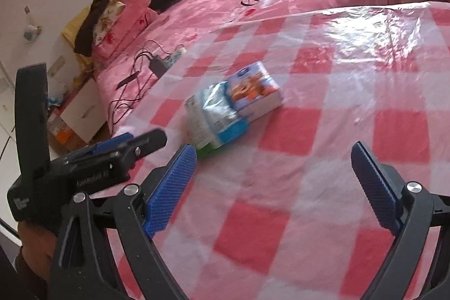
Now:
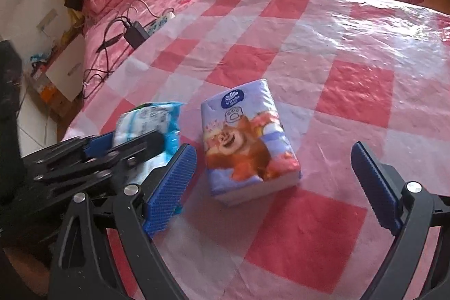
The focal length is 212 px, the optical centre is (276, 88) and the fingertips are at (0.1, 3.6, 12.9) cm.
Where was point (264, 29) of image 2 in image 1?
[257, 41]
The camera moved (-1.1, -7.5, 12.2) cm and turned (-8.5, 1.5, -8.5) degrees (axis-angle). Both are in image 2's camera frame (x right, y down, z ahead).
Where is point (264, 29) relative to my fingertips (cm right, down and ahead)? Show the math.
Same point in image 1: (257, 41)
Lens distortion: small
Without the rotation = (257, 41) rotated by (8.5, -1.5, 8.5) degrees = (260, 4)
Shift in y = 4 - 29 = -25 px
Pixels from centre = 4 - 88 = -84 px
Depth = (focal length * move down - pixels from centre * move ahead) / shift = (212 * (-7.5) - (-84) * 12.2) / (-25) = (-1590 - (-1024.8)) / (-25) = -565.2 / (-25) = 22.6 cm
Right of the camera: about -1.3 cm
Down from the camera: about -6.4 cm
Offset = (right, down, depth) - fingertips = (-1.3, -6.4, 22.6) - (0.1, 3.6, 12.9) = (-1.4, -10.0, 9.7) cm
Between the fingers? no
